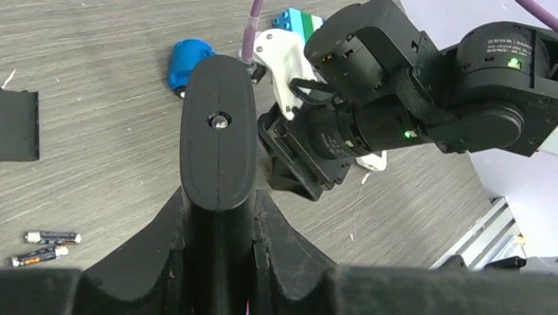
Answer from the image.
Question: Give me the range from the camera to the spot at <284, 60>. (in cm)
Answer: Approx. 40.1 cm.

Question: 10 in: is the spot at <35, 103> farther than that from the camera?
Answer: Yes.

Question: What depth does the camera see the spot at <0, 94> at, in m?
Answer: Approx. 0.353 m.

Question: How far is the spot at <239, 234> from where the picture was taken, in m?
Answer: Approx. 0.086 m.

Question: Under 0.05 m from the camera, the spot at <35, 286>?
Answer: Yes.

